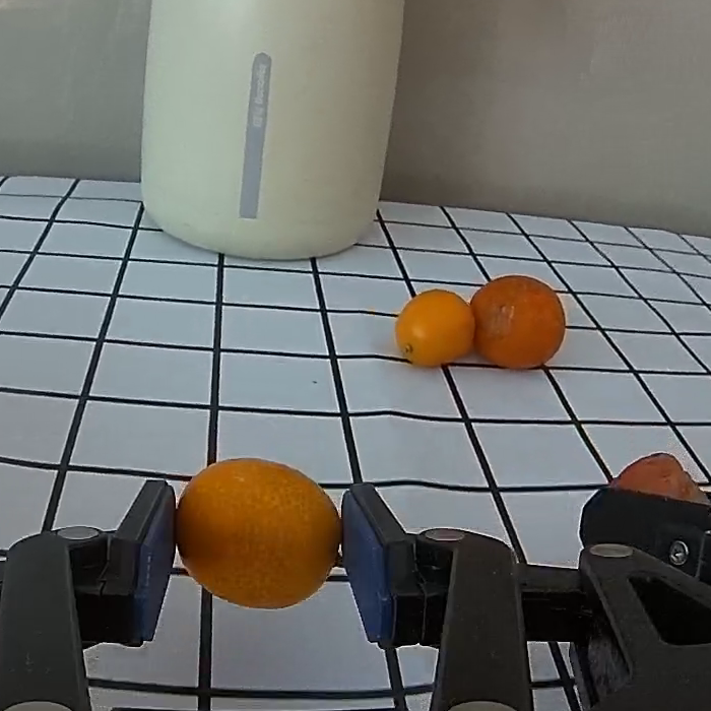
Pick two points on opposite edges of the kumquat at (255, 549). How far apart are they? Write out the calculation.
True size ≈ 2.9 cm
Opposite edges: (246, 606), (269, 462)
Size in the image = √((269 − 246)² + (606 − 462)²) = 146 px
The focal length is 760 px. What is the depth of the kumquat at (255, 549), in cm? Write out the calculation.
Distance from the camera = focal length × true size ÷ size in the image = 760 × 2.9 ÷ 146 = 15.1 cm
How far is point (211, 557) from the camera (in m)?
0.141
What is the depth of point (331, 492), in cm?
23.8
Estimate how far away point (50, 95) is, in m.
0.481
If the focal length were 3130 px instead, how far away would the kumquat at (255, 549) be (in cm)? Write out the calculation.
Distance from the camera = focal length × true size ÷ size in the image = 3130 × 2.9 ÷ 146 = 62.2 cm
